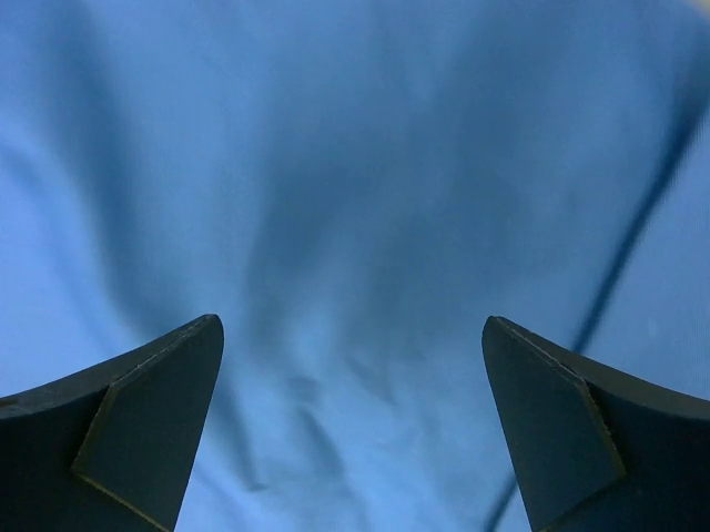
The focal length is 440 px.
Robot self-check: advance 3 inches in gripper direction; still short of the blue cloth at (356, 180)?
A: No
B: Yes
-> A
